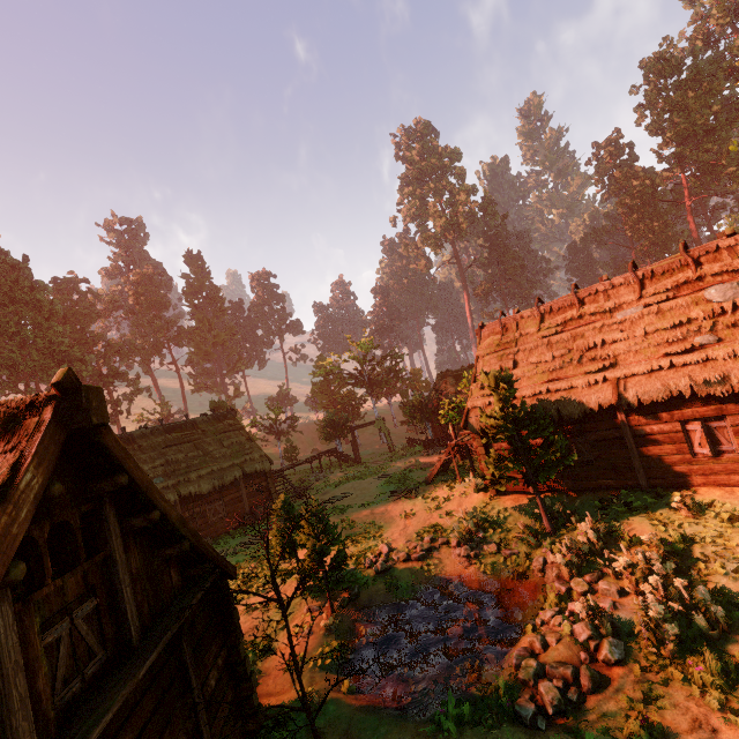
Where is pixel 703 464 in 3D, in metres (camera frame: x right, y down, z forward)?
(10.75, 3.06, 11.88)

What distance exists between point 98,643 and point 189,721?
8.01ft

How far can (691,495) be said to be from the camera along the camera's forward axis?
1171 cm

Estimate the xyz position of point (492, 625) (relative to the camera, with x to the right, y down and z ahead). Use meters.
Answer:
(3.58, 7.44, 10.75)

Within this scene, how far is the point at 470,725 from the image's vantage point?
7.26 meters

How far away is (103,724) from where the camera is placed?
442 cm

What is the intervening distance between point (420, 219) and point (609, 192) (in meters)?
32.4

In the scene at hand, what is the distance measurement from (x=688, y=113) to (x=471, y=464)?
66.9m

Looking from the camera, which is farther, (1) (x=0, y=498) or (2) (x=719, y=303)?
(2) (x=719, y=303)

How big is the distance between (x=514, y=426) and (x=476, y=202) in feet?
198

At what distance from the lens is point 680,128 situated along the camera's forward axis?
174ft

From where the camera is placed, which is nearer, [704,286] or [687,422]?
[687,422]

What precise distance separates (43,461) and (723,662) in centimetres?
1195

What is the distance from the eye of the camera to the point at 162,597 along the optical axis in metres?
7.07

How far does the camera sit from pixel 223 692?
7734 millimetres

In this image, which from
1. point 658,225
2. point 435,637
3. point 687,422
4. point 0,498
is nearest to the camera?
point 0,498

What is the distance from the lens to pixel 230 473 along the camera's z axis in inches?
944

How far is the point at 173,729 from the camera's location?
19.2ft

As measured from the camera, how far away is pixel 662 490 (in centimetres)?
1257

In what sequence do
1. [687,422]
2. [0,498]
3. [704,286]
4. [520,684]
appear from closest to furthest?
[0,498] → [520,684] → [687,422] → [704,286]

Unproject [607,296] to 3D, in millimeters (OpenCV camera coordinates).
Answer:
(10194, -3135, 15797)

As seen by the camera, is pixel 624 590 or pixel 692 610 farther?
pixel 624 590

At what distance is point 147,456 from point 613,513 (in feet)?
80.5
